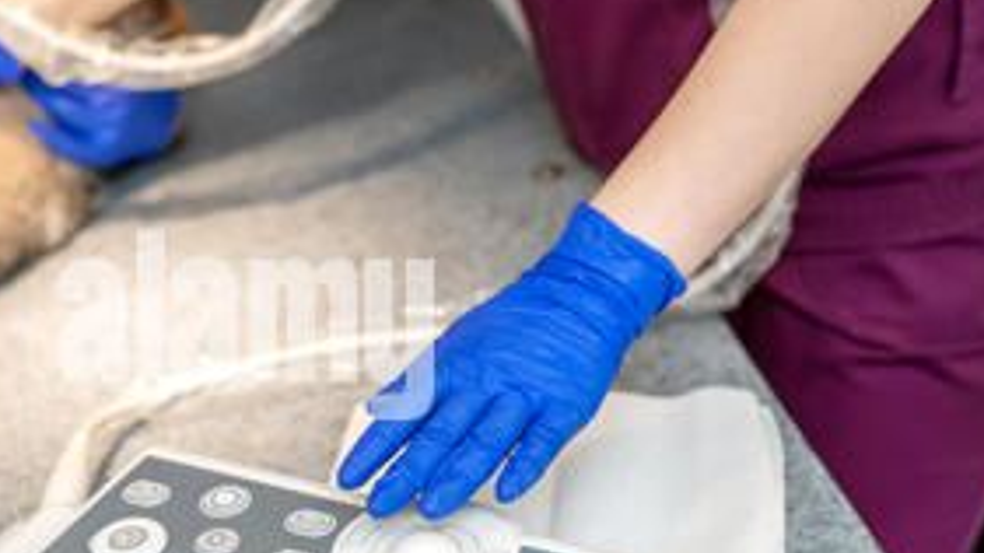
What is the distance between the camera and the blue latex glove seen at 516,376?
Approximately 0.990 metres.
